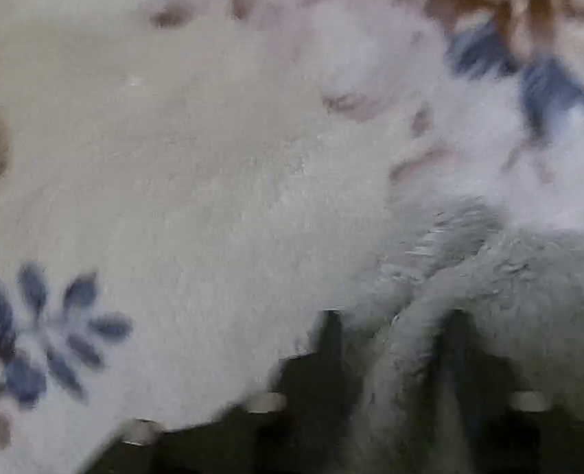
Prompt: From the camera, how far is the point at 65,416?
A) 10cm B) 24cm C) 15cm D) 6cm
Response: C) 15cm

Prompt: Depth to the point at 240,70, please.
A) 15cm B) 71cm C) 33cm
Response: A) 15cm

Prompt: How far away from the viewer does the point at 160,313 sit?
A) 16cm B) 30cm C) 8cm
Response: A) 16cm

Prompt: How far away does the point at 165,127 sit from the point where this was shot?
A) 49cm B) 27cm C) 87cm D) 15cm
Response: D) 15cm

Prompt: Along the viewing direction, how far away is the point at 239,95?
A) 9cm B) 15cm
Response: B) 15cm

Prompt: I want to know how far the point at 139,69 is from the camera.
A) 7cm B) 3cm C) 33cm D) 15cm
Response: D) 15cm

